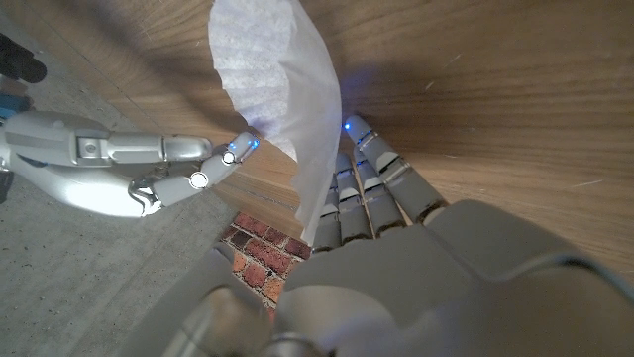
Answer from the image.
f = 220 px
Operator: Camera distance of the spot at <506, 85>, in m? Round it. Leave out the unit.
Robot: 0.11
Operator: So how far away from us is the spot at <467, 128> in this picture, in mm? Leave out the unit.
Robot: 134
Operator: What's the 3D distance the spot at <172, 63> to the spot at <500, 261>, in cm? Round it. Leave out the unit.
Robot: 33
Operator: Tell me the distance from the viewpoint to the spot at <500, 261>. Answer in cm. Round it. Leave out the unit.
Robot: 5
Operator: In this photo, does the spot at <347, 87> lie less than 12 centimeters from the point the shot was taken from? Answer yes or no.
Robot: no
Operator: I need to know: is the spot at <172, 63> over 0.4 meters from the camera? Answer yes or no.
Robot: no
